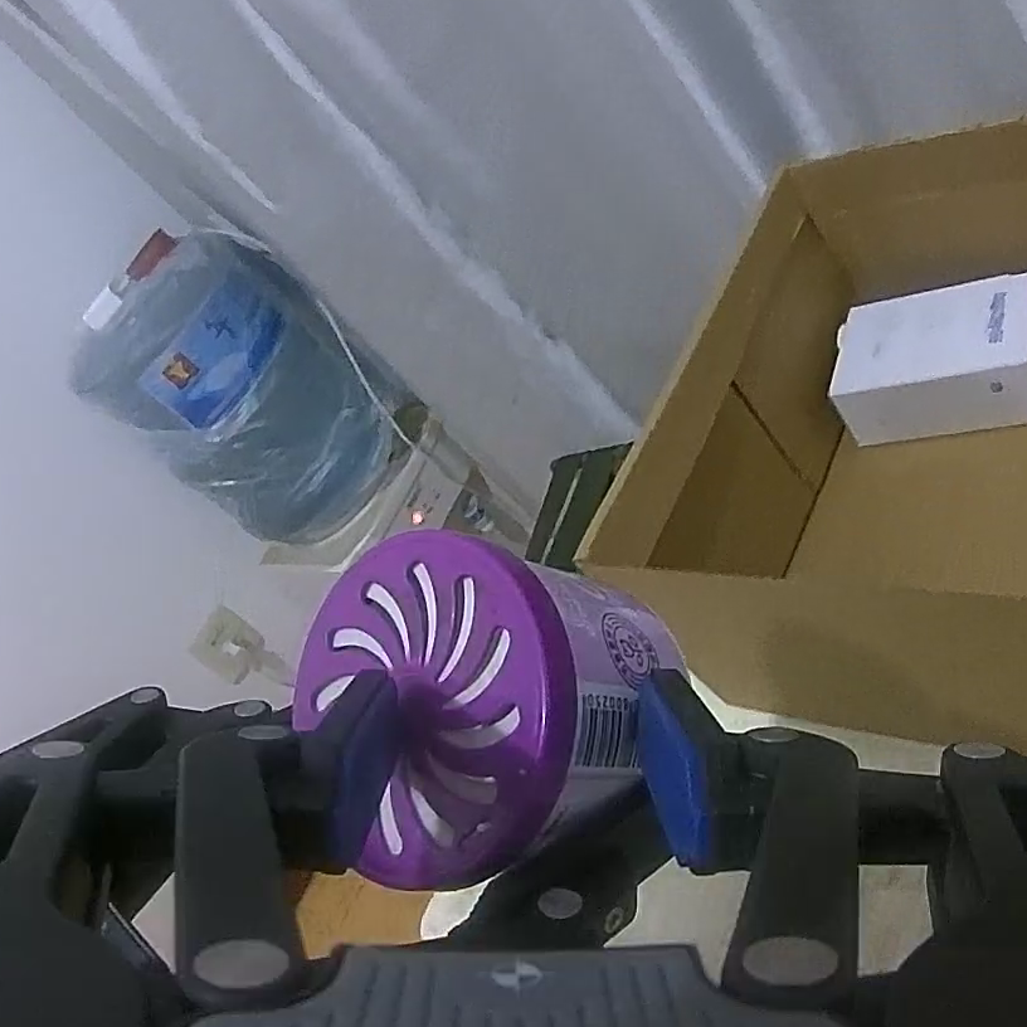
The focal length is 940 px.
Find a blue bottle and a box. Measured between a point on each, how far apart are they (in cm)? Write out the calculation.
Blue bottle: at (207, 344), depth ≈ 102.8 cm
Box: at (940, 361), depth ≈ 36.7 cm
Offset in the image plane ≈ 53.4 cm
Depth offset = 102.8 - 36.7 = 66.1 cm
Straight-line distance = sqrt(offset in the image plane^2 + depth offset^2) = sqrt(53.4^2 + 66.1^2) = 85.0 cm
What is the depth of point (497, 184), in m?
0.749
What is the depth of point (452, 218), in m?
0.821
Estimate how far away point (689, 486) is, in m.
0.359
